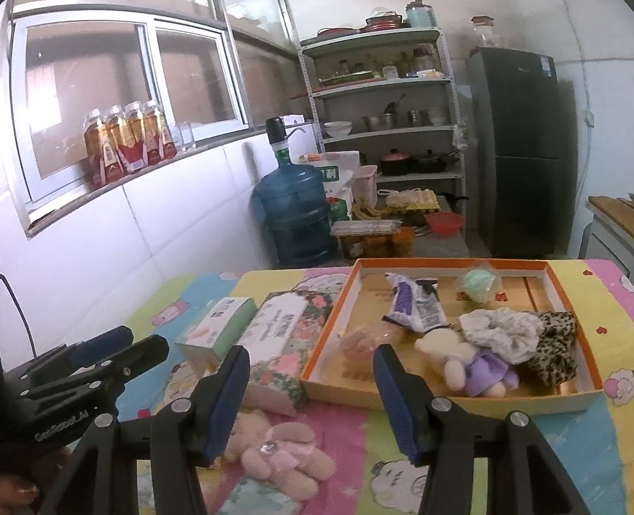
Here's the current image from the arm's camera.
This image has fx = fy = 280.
> So how far away from us is pixel (111, 430) in this picture?
A: 2.8 centimeters
B: 5.4 centimeters
C: 10.5 centimeters
B
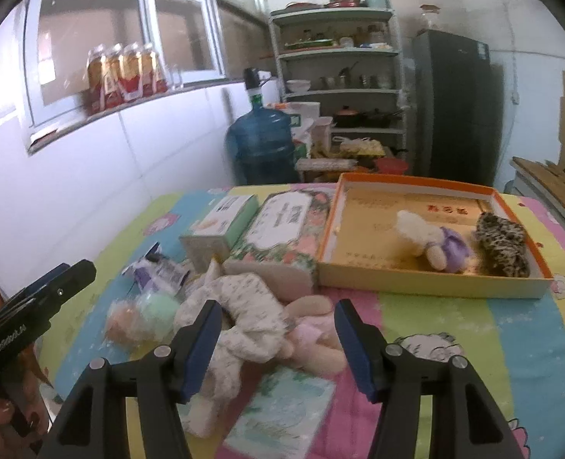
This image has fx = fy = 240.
> So how far away from us is pixel (231, 47) in this picture?
A: 56.3 centimeters
B: 596.6 centimeters
C: 123.7 centimeters
D: 271.7 centimeters
C
